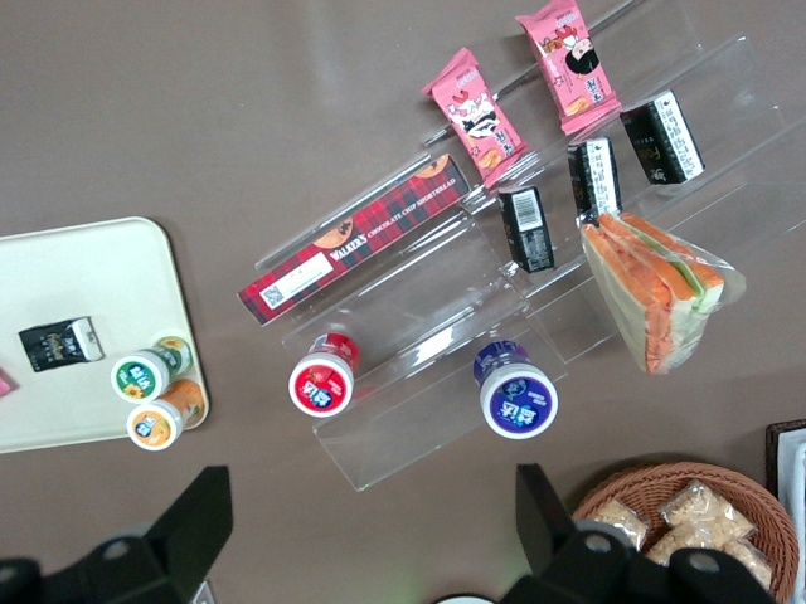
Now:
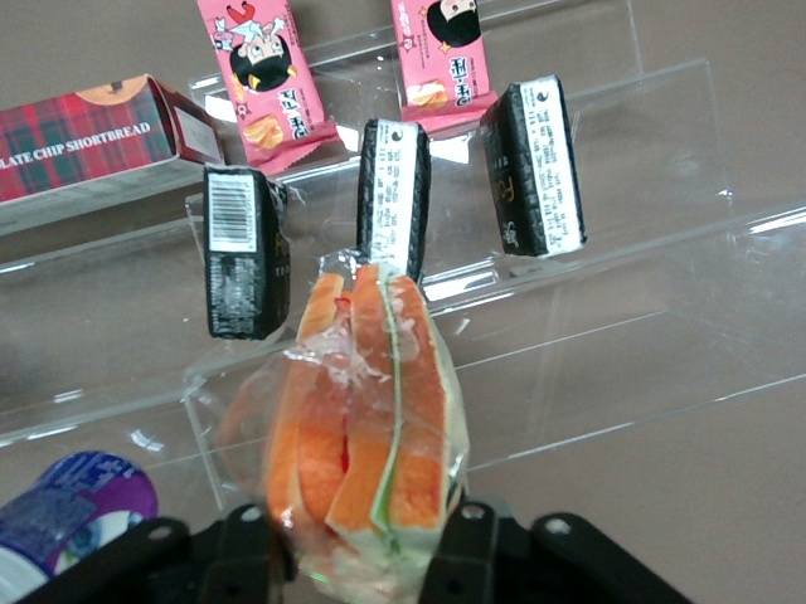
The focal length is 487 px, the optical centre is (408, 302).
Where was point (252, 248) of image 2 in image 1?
[540, 224]
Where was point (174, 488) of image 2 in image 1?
[527, 352]
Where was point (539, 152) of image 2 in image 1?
[671, 131]
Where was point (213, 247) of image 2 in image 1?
[521, 229]
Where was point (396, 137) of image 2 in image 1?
[597, 148]
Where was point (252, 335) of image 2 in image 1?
[549, 266]
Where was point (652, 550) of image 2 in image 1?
[777, 340]
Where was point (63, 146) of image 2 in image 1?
[415, 204]
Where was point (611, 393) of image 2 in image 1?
[724, 247]
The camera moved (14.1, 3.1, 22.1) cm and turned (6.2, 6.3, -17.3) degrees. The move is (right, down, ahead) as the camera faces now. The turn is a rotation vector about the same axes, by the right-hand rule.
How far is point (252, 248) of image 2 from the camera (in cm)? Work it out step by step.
Same point in image 1: (540, 224)
Lens distortion: small
Corrected for the turn = (540, 224) rotated by (-6.2, -6.3, 17.3) degrees = (493, 311)
Shift in x = 493 − 252 = 241 px
Pixels from centre = 493 − 408 = 85 px
Depth = (focal length × move right − pixels from centre × move ahead) ÷ shift = (487 × 14.1 − 85 × 22.1) ÷ 241 = (6866.7 − 1878.5) ÷ 241 = 4988.2 ÷ 241 = 20.7 cm
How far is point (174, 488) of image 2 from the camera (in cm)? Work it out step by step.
Same point in image 1: (527, 352)
Lens distortion: small
Corrected for the turn = (527, 352) rotated by (-6.2, -6.3, 17.3) degrees = (446, 429)
Shift in x = 446 − 174 = 272 px
Pixels from centre = 446 − 408 = 38 px
Depth = (focal length × move right − pixels from centre × move ahead) ÷ shift = (487 × 14.1 − 38 × 22.1) ÷ 272 = (6866.7 − 839.8) ÷ 272 = 6026.9 ÷ 272 = 22.2 cm
